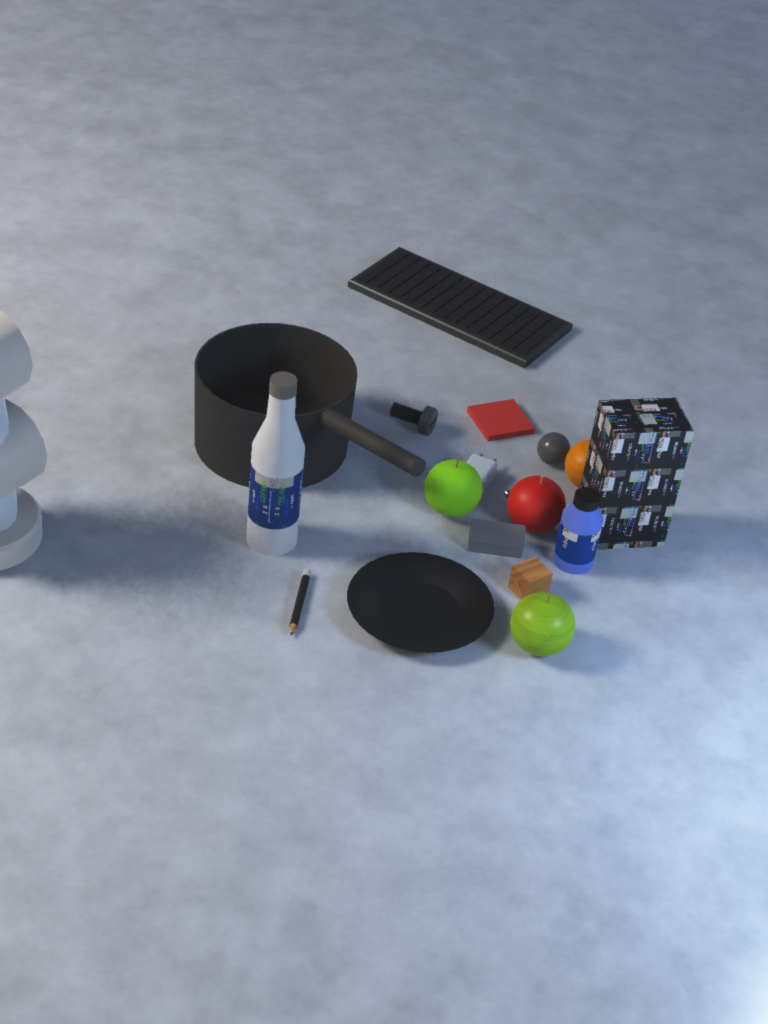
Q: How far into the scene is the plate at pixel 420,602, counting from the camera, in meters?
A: 1.98 m.
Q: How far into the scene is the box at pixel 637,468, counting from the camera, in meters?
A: 2.02 m.
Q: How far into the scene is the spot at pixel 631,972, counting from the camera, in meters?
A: 1.62 m.
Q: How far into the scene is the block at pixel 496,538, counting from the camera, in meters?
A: 2.05 m.
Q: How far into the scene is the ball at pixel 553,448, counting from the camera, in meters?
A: 2.18 m.
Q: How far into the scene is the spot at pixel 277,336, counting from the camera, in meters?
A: 2.20 m.
